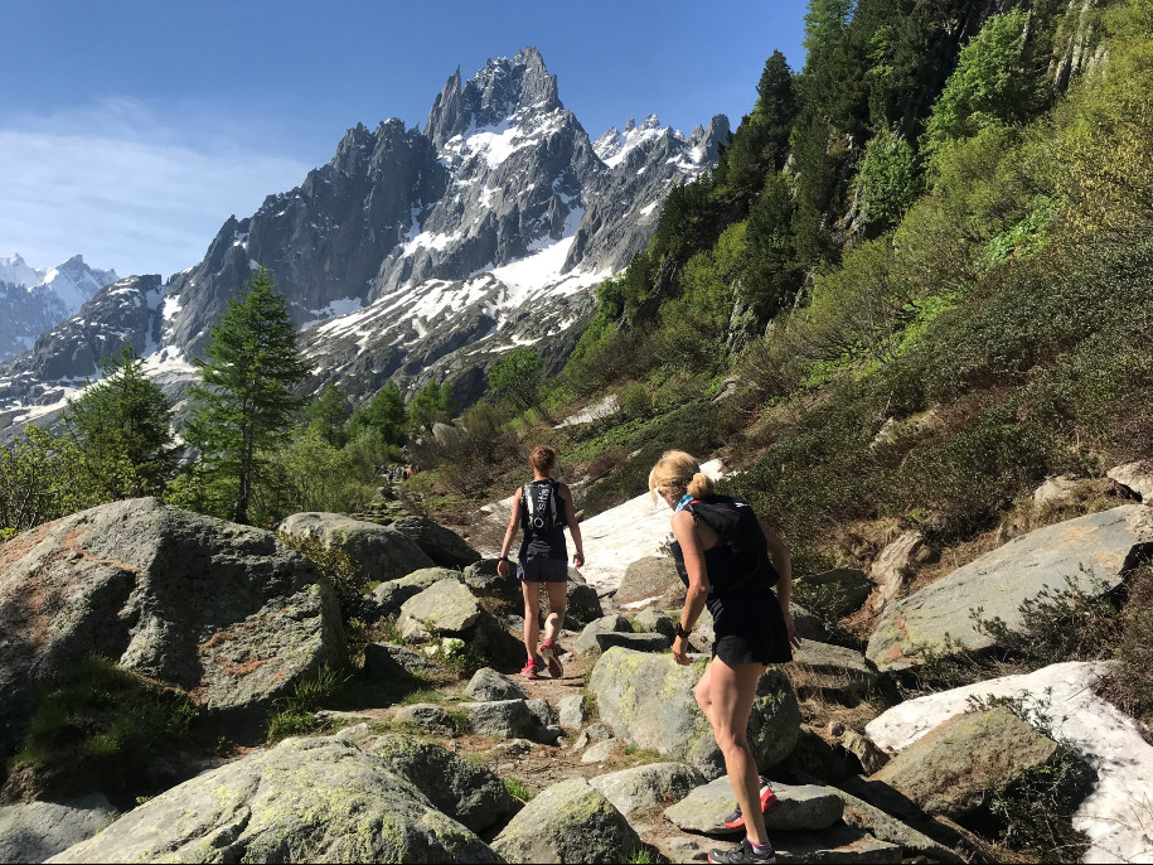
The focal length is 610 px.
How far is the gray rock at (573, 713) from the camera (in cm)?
570.3
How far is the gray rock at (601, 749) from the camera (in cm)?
489.5
